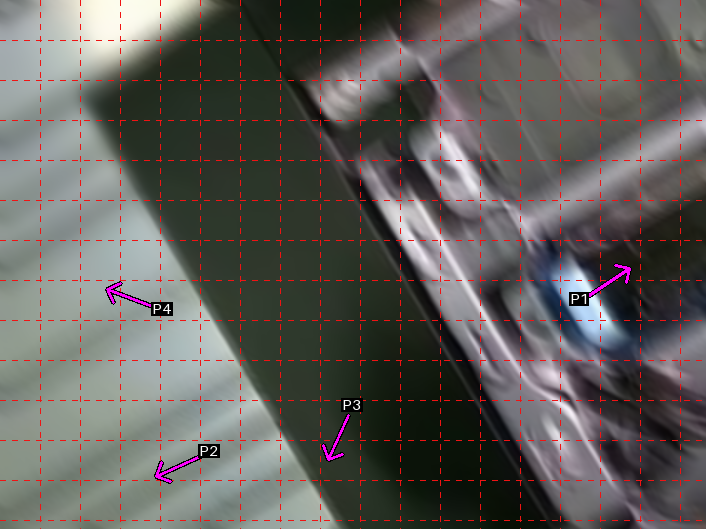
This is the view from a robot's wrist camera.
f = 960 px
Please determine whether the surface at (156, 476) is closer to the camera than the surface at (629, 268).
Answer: no
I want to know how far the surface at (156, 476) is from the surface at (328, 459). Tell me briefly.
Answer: About 212 mm, straight-line.
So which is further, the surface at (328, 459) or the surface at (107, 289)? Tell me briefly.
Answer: The farther one is the surface at (107, 289).
